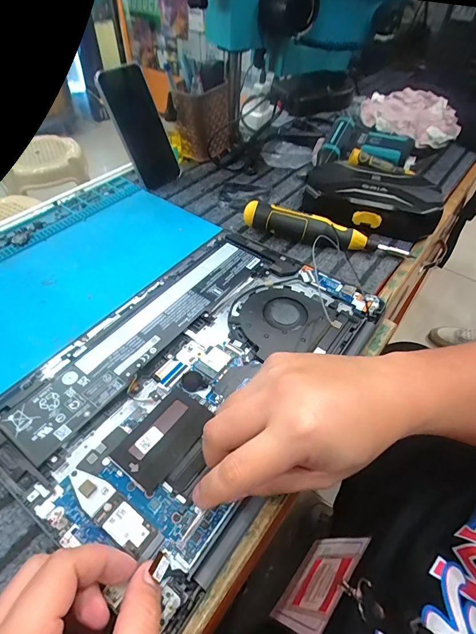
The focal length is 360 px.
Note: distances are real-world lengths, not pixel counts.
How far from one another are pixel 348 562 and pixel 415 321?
141.6cm

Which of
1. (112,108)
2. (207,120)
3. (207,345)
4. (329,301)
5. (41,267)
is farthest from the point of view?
(207,120)

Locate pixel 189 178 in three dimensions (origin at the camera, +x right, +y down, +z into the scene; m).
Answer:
(-0.081, -0.231, 0.598)

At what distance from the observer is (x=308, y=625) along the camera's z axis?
0.304 m

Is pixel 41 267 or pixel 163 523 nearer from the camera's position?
pixel 163 523

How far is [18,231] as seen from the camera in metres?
0.482

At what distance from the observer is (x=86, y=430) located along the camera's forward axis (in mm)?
297

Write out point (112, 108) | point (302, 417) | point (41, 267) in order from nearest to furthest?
point (302, 417) → point (41, 267) → point (112, 108)

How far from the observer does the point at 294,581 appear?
39.4cm

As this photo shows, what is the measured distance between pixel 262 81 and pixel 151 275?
1.604 ft

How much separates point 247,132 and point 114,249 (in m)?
0.412

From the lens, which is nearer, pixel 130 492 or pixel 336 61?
pixel 130 492

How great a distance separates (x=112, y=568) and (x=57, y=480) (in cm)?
8.8

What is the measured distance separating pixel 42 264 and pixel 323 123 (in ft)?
1.942

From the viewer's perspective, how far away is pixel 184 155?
636mm

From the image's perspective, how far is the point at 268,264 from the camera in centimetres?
43.6

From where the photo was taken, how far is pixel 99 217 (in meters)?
0.512

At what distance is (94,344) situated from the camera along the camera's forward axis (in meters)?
0.347

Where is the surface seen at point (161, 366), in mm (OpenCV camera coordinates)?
(-72, 47, 337)

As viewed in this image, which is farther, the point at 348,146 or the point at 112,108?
the point at 348,146

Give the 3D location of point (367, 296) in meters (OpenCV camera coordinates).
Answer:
(0.145, -0.023, 0.402)

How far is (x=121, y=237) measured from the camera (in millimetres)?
488

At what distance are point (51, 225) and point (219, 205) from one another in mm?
240
